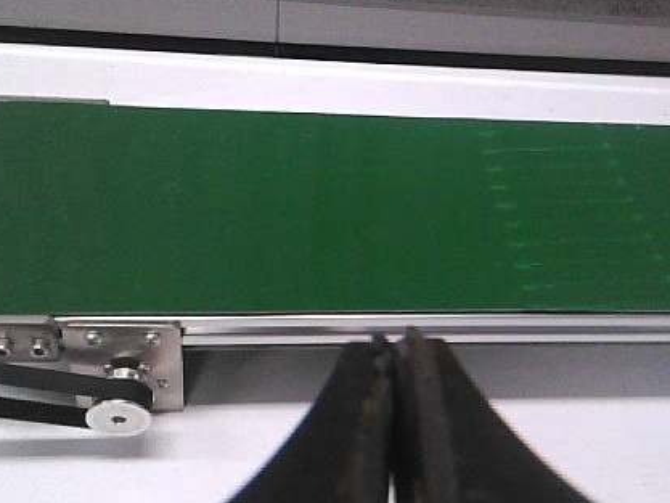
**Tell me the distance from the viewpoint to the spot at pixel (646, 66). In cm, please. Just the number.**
64.0

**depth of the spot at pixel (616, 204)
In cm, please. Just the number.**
42.0

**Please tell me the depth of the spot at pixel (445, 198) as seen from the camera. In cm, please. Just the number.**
41.6

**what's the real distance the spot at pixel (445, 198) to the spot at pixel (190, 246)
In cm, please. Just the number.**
13.5

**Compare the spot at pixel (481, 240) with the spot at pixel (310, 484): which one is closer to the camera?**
spot at pixel (310, 484)

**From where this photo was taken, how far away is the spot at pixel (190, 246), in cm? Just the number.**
38.3

